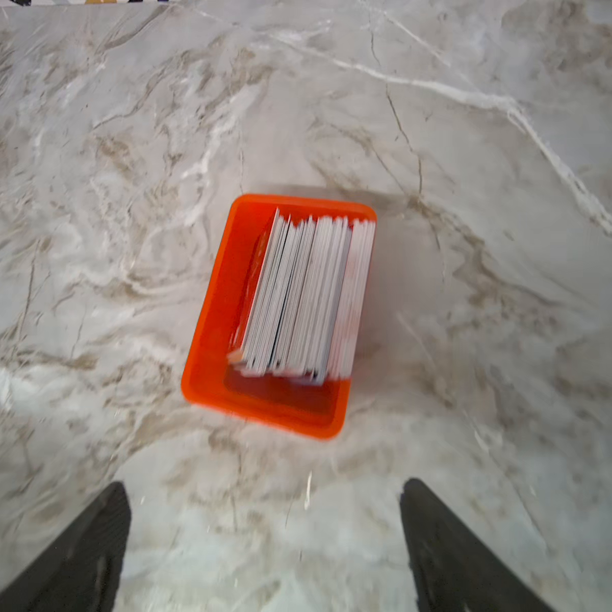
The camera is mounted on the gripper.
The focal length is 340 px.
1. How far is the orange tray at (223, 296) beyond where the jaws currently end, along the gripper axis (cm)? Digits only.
14.3
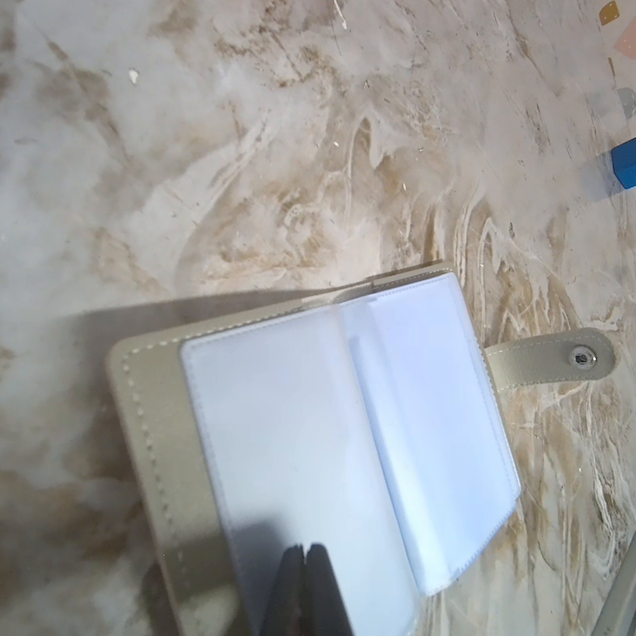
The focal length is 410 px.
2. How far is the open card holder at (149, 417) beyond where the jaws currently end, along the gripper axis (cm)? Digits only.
1.1
